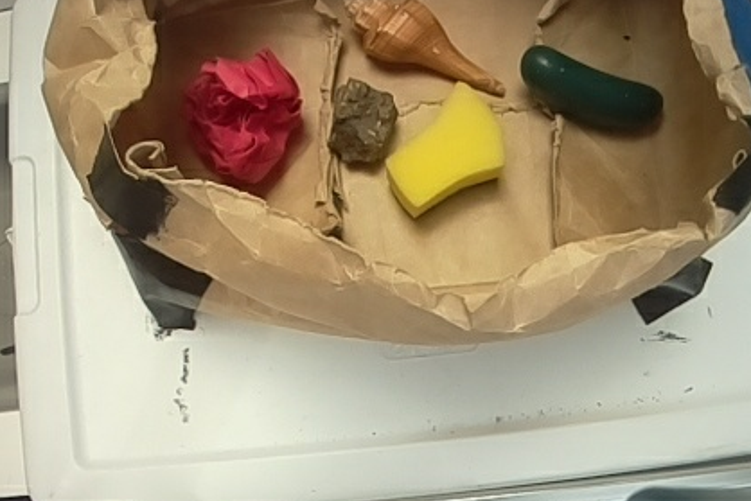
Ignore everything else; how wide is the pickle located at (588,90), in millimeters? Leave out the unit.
25
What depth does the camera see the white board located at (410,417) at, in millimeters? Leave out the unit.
280
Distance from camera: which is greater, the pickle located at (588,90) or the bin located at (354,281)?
pickle
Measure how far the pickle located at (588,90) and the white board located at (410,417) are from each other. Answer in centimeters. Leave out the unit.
17.2
